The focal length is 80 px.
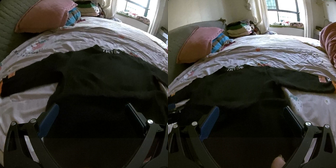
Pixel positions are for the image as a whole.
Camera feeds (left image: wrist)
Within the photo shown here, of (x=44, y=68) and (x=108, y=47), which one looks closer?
(x=44, y=68)

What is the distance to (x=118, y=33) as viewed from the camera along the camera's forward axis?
1.886 ft

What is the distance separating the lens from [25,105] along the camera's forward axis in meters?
0.178

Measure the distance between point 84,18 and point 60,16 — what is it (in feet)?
2.835

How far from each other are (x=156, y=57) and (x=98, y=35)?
47.6cm

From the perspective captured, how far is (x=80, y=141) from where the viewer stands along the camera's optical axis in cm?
13.5

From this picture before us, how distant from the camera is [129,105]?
90 mm

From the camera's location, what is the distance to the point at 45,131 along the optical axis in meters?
0.071

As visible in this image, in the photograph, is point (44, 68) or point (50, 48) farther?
point (50, 48)

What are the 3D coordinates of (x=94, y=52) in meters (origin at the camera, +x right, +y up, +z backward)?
(0.043, 0.145, -0.345)

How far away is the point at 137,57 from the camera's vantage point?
1.161 ft

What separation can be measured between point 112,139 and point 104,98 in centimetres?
10.0

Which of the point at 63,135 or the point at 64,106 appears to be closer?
the point at 63,135

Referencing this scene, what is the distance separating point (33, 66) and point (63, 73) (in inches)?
6.12

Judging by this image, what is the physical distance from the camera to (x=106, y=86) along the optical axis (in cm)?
23.2

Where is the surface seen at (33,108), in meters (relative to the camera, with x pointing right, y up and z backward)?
(-0.135, -0.066, -0.178)

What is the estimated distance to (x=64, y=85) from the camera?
0.723 ft
